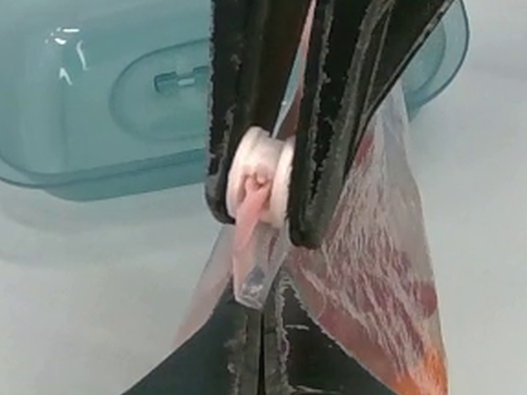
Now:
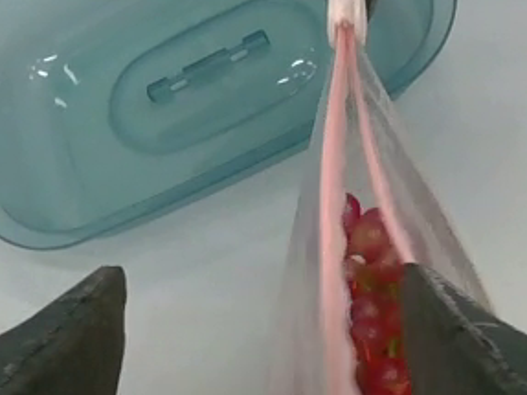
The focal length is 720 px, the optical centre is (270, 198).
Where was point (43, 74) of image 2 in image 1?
[60, 42]
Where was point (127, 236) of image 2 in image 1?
[99, 207]
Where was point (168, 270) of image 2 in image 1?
[131, 248]
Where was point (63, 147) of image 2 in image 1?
[57, 114]
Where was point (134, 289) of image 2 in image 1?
[93, 258]
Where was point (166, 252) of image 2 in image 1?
[133, 230]
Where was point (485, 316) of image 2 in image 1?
on the gripper
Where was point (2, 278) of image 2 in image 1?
out of view
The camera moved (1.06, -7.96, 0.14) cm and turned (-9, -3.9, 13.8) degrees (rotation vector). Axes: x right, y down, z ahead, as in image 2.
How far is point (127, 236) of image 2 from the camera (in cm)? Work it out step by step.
Match in image 1: (99, 207)
Lens distortion: small
Corrected for the turn = (99, 207) rotated by (9, 3.9, -13.8) degrees = (142, 130)
Shift in y = 130 - 236 = -106 px
Pixels from centre = 130 - 198 = -68 px
Depth = (focal length * move down - pixels from centre * move ahead) / shift = (720 * (-7.96) - (-68) * 0.14) / (-106) = (-5731.2 - (-9.52)) / (-106) = -5721.68 / (-106) = 54.0 cm
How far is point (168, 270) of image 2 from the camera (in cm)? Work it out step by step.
Match in image 1: (131, 248)
Lens distortion: small
Corrected for the turn = (131, 248) rotated by (9, 3.9, -13.8) degrees = (183, 161)
Shift in y = 161 - 270 = -109 px
Pixels from centre = 161 - 198 = -37 px
Depth = (focal length * move down - pixels from centre * move ahead) / shift = (720 * (-7.96) - (-37) * 0.14) / (-109) = (-5731.2 - (-5.18)) / (-109) = -5726.02 / (-109) = 52.5 cm
